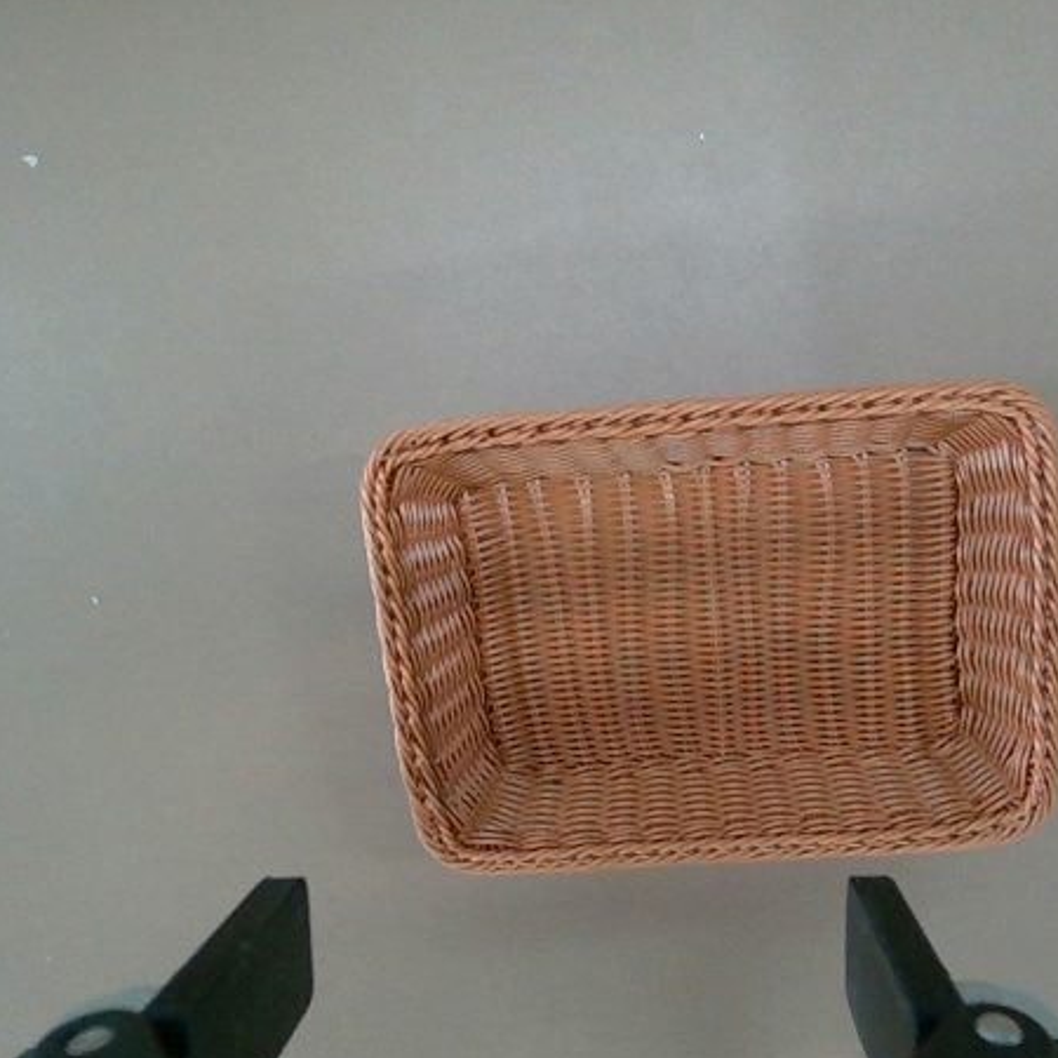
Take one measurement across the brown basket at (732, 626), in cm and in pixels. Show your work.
True span ≈ 23.2 cm
Opposite edges: (704, 400), (736, 857)
Apparent span = √((736 - 704)² + (857 - 400)²) = 458 px
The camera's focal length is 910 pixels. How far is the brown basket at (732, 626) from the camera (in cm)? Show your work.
Distance = focal length · true span / apparent span = 910 · 23.2 / 458 = 46.1 cm
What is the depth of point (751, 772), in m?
0.51
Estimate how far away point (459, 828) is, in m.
0.48
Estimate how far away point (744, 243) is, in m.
0.47
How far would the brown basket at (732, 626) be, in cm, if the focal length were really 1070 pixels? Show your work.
Distance = focal length · true span / apparent span = 1070 · 23.2 / 458 = 54.2 cm
